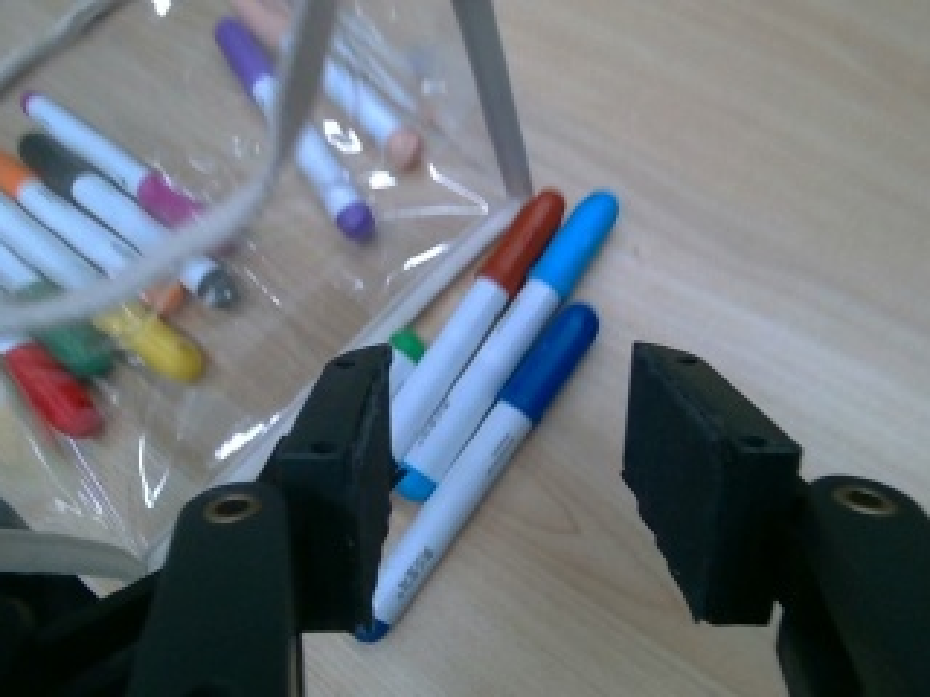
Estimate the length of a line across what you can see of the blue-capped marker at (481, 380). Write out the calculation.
Physical span ≈ 13.3 cm
Edges: (402, 495), (609, 196)
Apparent span = √((609 - 402)² + (495 - 196)²) = 364 px
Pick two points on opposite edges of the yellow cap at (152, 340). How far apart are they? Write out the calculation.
Physical span ≈ 4.5 cm
Edges: (109, 311), (200, 374)
Apparent span = √((200 - 109)² + (374 - 311)²) = 111 px
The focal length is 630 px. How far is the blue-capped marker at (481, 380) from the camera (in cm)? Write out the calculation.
Distance = focal length · physical span / apparent span = 630 · 13.3 / 364 = 23.0 cm
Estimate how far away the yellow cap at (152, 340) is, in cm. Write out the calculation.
Distance = focal length · physical span / apparent span = 630 · 4.5 / 111 = 25.5 cm
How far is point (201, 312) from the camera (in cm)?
25.6
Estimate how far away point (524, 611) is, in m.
0.21
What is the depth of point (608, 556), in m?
0.21
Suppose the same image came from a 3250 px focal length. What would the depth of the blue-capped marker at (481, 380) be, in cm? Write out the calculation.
Distance = focal length · physical span / apparent span = 3250 · 13.3 / 364 = 118.8 cm
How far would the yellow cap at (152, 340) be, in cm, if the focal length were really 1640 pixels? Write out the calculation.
Distance = focal length · physical span / apparent span = 1640 · 4.5 / 111 = 66.5 cm
